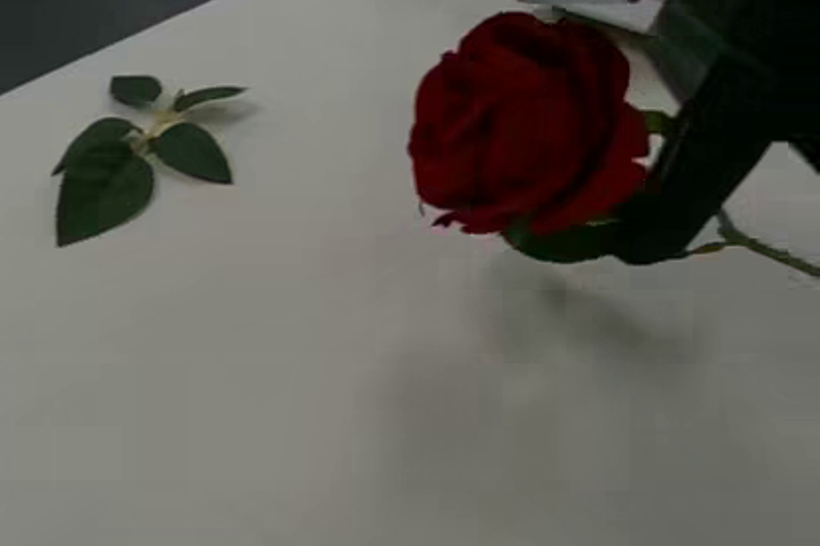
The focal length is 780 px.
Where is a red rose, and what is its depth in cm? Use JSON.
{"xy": [517, 118], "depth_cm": 26.4}
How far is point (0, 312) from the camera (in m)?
0.346
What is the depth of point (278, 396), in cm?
32.3
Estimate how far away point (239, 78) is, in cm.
50.0
